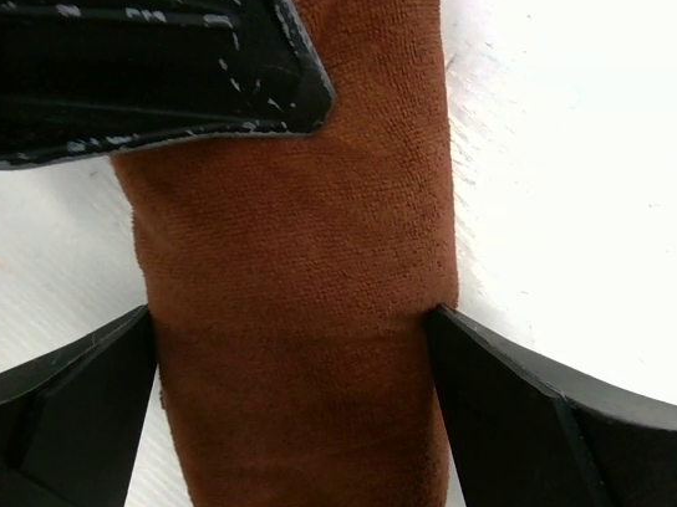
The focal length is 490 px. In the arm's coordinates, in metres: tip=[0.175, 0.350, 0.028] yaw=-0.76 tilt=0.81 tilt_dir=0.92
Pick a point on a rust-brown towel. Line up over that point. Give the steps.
Rust-brown towel: at (296, 257)
Going straight down, the gripper lands at: (292, 317)
Error right in the image ≈ 0.004 m
Error up in the image ≈ 0.020 m
Image right, in the arm's axes = (cos(yaw), sin(yaw)) = (cos(-0.76), sin(-0.76)) = (0.725, -0.689)
Image up, in the arm's axes = (-sin(yaw), cos(yaw)) = (0.689, 0.725)
Move = error right · image right + error up · image up = 0.004 · (0.725, -0.689) + 0.020 · (0.689, 0.725) = (0.017, 0.012) m
Target = tip + move = (0.175, 0.350) + (0.017, 0.012) = (0.192, 0.362) m
Length of the move = √(0.017² + 0.012²) = 0.021 m
Lined up before the move (within 0.02 m)? 0.021 ≥ 0.02, so no
